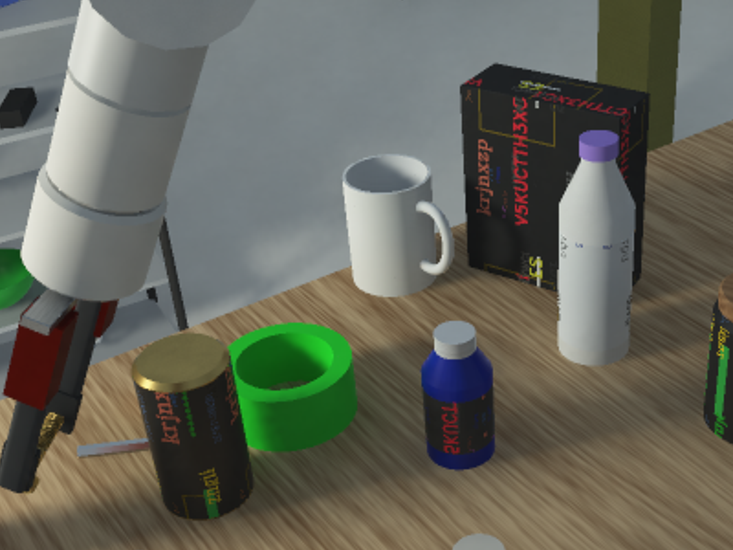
Would you say the box located at (539, 164) is behind the spot at (127, 226), depth-wise, from the camera's view? -> yep
Which is the more distant of the spot at (328, 257) and the spot at (442, 149)? -> the spot at (442, 149)
Please compute the straight-line distance between the box located at (539, 164) and the spot at (127, 226). Give it in mm. -> ~511 mm
Of the spot at (590, 363) and the spot at (656, 497), which sits deeper in the scene? -> the spot at (590, 363)
How far away from the viewer does the spot at (616, 290) sit? Give it in mm. -> ~909 mm
i need the depth for the spot at (514, 164)
Give it in mm. -> ~1006 mm
how far is the spot at (514, 164) from the spot at (328, 257) in real life
Give it in mm. -> ~1529 mm
Estimate how far the spot at (590, 363) lies from the spot at (616, 290) in the physical scene. Give it in mm. -> ~72 mm
